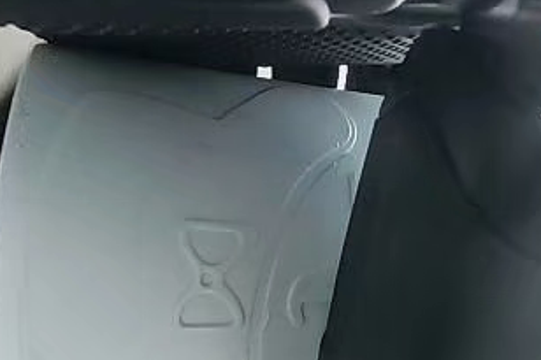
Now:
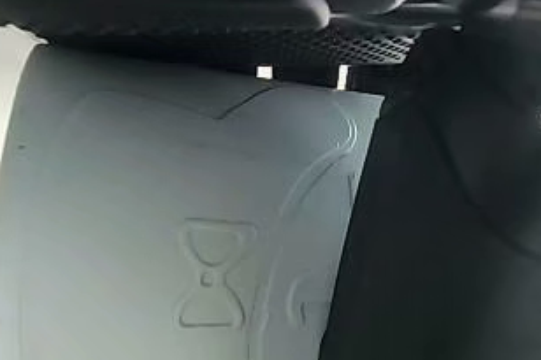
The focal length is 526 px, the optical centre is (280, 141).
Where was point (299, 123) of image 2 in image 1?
moved
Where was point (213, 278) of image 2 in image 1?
moved
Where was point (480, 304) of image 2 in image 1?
on the gripper
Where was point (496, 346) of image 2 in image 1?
on the gripper
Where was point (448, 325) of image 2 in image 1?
on the gripper
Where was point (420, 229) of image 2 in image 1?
on the gripper
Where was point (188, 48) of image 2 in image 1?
on the gripper
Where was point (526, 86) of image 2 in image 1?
on the gripper
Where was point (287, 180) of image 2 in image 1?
moved
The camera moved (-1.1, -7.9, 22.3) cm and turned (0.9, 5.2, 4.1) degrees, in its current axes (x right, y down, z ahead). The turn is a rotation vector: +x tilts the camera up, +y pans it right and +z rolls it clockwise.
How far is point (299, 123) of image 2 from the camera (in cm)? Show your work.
Match in image 1: it moved, so can't triangulate
Estimated depth ≈ 9.1 cm
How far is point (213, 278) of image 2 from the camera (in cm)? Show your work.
Match in image 1: it moved, so can't triangulate
Estimated depth ≈ 8.6 cm
